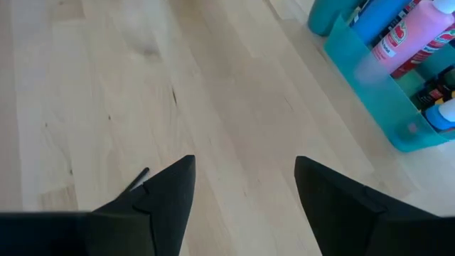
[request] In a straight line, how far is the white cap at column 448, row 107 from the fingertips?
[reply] approx. 0.33 meters
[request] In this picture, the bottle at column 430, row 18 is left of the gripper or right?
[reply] right
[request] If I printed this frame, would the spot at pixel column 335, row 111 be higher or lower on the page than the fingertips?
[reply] higher
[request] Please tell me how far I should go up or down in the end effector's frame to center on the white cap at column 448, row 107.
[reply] down 0.02 meters
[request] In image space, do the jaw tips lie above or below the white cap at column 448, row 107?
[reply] below
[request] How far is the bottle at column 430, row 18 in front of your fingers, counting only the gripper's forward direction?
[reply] approx. 0.23 meters
